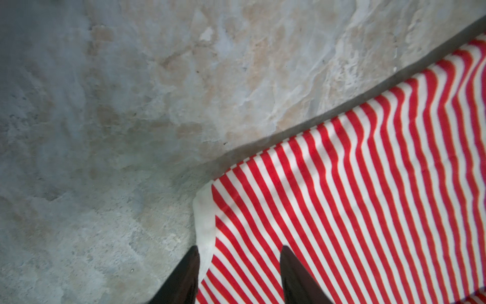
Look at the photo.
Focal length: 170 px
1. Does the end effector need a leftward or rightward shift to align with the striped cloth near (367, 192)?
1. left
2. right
2
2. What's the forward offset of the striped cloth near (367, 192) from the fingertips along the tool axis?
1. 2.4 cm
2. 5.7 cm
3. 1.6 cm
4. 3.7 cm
4
